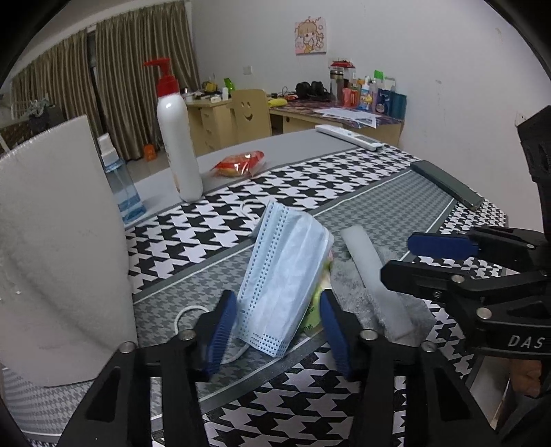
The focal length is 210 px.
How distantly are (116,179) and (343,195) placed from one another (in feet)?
0.995

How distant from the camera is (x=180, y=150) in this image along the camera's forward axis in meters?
0.219

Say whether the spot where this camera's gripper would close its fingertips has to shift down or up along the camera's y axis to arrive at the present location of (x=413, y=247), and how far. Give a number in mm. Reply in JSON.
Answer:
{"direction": "up", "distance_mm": 28}

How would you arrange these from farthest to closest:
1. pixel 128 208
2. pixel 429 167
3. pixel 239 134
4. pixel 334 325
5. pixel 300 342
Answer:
1. pixel 239 134
2. pixel 429 167
3. pixel 128 208
4. pixel 300 342
5. pixel 334 325

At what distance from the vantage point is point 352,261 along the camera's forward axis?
168 mm

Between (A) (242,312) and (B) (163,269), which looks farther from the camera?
(B) (163,269)

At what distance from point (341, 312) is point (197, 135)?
2.627 m

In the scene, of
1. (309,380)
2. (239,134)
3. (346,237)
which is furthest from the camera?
(239,134)

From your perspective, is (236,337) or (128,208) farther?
(128,208)

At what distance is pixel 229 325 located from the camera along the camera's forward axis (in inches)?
4.02

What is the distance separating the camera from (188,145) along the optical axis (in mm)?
222

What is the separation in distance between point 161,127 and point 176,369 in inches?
9.76

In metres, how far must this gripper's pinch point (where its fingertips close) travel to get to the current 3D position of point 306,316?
0.027

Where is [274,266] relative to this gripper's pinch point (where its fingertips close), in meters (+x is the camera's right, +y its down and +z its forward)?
(-0.001, -0.018, 0.001)

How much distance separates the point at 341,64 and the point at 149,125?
122.56 inches

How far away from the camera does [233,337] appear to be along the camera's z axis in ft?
0.455

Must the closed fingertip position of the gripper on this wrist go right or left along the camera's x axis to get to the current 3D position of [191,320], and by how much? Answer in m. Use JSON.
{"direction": "left", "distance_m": 0.067}

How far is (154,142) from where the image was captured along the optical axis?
8.972 ft

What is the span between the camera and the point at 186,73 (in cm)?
241.1

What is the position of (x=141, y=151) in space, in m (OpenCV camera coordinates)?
(-2.239, -1.452, 2.740)

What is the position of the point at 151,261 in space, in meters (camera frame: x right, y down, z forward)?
(-0.132, 0.023, 0.194)

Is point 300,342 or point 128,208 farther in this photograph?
point 128,208

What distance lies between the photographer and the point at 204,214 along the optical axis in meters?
0.248

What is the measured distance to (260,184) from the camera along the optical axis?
11.59 inches

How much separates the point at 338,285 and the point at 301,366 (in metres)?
0.064

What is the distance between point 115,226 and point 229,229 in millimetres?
129

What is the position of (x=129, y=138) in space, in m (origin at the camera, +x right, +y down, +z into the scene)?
(-2.328, -1.600, 2.460)
